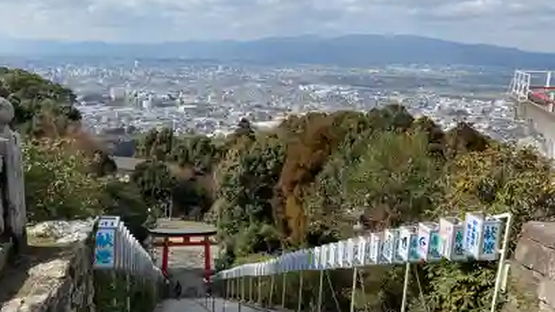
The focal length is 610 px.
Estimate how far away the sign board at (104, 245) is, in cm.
561.7
